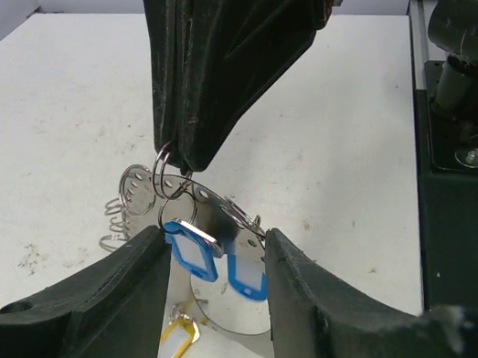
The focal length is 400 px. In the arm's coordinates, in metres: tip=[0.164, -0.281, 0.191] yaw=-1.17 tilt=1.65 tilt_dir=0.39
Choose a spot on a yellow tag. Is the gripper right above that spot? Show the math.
Yellow tag: at (179, 335)
Spot straight below the gripper: (215, 243)
Gap right in the picture ≈ -0.053 m
Gap up in the picture ≈ 0.041 m (measured parallel to the ground, though from here the point appears below the landing spot)
Picture right, in the arm's axes = (cos(yaw), sin(yaw)) = (cos(-1.17), sin(-1.17)) = (0.390, -0.921)
Picture up, in the arm's axes = (-sin(yaw), cos(yaw)) = (0.921, 0.390)
Move = gap right · picture right + gap up · picture up = -0.053 · (0.390, -0.921) + 0.041 · (0.921, 0.390) = (0.017, 0.065) m
New position = tip + move = (0.164, -0.281) + (0.017, 0.065) = (0.181, -0.216) m
Distance to move = √(0.017² + 0.065²) = 0.067 m
Lined up (within 0.02 m)? 0.067 ≥ 0.02, so no
